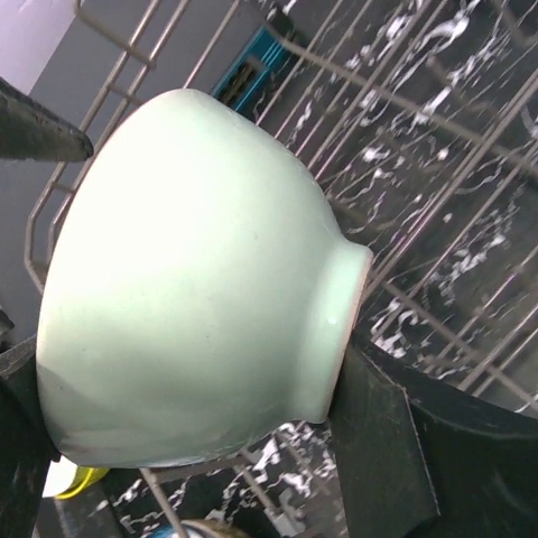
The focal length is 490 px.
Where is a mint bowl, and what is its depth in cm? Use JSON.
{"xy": [186, 269], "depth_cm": 10.4}
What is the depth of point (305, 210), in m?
0.120
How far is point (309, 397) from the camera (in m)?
0.121
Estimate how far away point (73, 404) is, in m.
0.109
